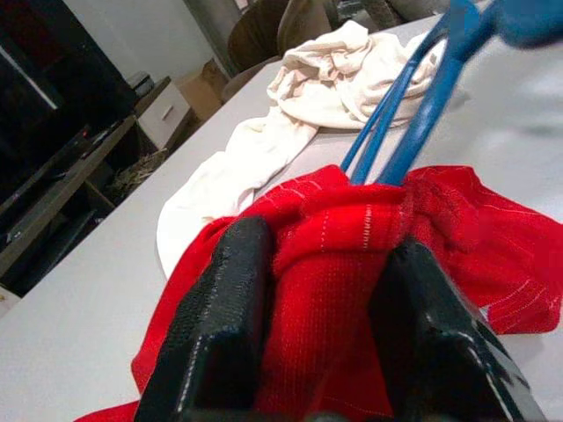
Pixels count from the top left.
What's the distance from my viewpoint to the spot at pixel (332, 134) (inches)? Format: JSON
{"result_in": 17.9}
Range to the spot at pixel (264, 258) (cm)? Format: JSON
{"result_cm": 7.1}
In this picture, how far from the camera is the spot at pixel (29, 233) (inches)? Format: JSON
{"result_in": 47.1}
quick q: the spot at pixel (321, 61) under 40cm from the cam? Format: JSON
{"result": false}
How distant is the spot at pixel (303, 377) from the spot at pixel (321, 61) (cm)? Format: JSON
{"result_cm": 47.6}
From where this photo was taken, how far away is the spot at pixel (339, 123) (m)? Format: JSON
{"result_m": 0.432}
